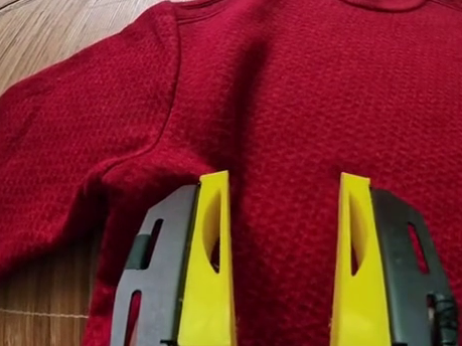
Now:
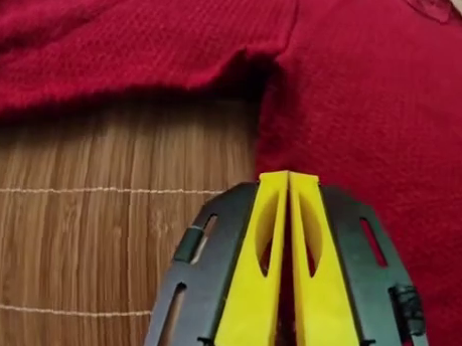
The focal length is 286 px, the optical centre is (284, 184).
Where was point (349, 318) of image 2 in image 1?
moved
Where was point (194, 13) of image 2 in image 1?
[52, 124]
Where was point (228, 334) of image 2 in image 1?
moved
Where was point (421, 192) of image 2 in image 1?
[288, 311]
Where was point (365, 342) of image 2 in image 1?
on the gripper
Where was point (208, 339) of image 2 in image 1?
on the gripper
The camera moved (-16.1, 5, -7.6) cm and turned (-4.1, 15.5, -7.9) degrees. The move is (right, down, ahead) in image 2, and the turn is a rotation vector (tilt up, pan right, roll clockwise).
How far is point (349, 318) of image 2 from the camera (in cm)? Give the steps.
Match in image 1: it moved, so can't triangulate
Depth ≈ 6.9 cm
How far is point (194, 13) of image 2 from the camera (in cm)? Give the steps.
Match in image 1: (52, 124)
Lens distortion: too large to triangulate
Depth ≈ 20.9 cm
